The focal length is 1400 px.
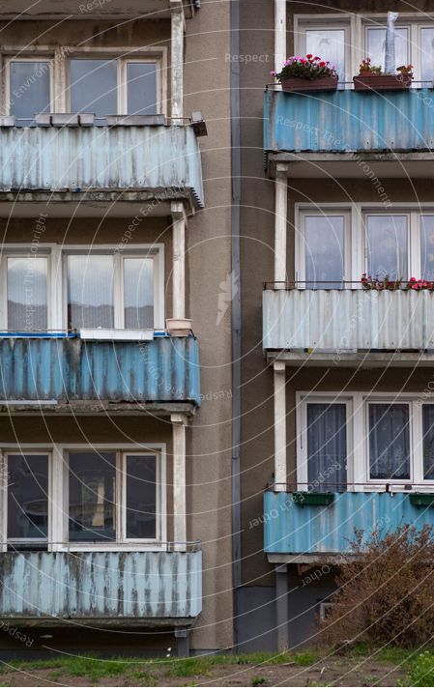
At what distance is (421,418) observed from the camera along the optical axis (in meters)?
27.2

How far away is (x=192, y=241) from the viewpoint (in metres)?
27.0

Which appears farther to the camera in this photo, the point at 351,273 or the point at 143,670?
the point at 351,273

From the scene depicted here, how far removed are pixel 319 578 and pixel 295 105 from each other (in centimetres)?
882

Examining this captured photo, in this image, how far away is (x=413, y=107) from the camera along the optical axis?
26.1 meters

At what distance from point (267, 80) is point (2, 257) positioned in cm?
625

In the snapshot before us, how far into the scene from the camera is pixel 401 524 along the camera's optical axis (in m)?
25.0

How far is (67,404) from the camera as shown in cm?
2535

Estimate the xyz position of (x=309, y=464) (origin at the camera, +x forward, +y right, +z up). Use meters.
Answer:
(27.10, 1.79, -2.29)

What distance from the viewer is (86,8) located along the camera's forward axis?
27094 millimetres

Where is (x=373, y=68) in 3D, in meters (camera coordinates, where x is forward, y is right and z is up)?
(26.62, 2.98, 5.28)

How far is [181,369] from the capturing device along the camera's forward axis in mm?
25296

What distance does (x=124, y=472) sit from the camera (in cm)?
2704

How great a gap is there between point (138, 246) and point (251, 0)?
17.9 feet

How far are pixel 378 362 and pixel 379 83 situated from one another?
17.2 feet

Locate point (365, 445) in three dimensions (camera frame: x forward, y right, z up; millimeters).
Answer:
(27138, 2877, -1924)

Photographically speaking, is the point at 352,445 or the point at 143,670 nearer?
the point at 143,670

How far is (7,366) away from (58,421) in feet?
6.48

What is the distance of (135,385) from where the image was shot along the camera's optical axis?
25290mm

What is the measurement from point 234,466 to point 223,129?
6.53 m
